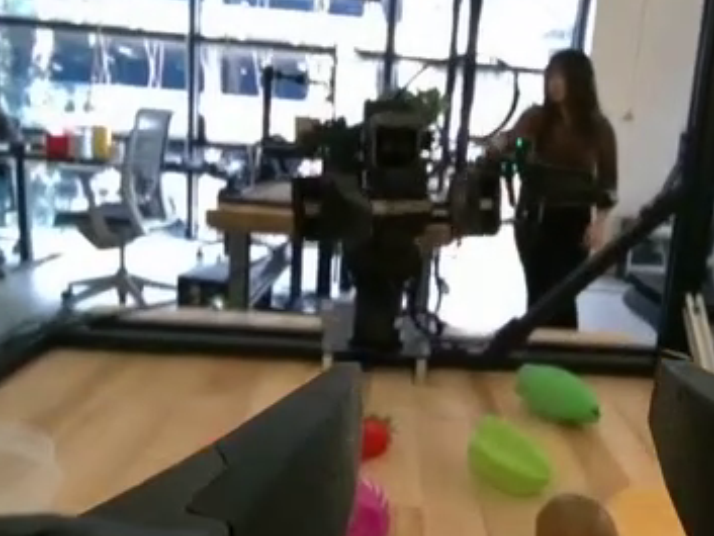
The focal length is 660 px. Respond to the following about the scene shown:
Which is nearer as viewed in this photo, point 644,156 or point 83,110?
point 644,156

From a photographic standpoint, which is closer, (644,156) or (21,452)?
(21,452)

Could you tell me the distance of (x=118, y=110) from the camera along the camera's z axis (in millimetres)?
4377

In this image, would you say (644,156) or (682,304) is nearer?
(682,304)

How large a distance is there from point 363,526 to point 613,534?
15.4 centimetres

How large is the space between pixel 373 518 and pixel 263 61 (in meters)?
4.101

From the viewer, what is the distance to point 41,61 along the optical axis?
438.8 cm

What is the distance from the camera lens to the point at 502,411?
649 millimetres

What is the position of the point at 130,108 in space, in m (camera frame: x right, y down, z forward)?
(-1.416, -1.012, 4.371)

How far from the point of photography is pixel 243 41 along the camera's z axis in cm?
419.5

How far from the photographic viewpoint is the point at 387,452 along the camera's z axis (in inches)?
22.09

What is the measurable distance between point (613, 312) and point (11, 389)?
3.301 metres

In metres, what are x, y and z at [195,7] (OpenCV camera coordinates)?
(-0.979, -1.606, 4.196)

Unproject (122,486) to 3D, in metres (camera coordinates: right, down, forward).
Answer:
(-0.170, 0.160, 0.502)

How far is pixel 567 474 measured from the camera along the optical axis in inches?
20.71

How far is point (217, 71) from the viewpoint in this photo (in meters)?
4.271

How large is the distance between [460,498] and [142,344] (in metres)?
0.446

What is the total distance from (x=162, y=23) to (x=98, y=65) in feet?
1.626

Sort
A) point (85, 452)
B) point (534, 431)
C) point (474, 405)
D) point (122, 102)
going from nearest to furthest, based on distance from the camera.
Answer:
point (85, 452) < point (534, 431) < point (474, 405) < point (122, 102)

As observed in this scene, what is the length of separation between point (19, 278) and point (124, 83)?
4.622ft

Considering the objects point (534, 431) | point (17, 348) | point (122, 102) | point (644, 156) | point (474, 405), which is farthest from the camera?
point (122, 102)

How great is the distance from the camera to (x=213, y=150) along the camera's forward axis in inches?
166.95

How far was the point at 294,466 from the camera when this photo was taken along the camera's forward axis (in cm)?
7.4
